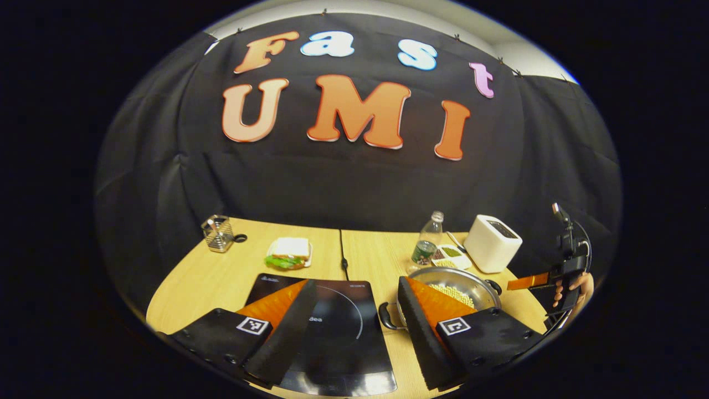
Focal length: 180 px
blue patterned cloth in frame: no
nearer of the spot at <325, 285> and the spot at <358, 308>: spot at <358, 308>
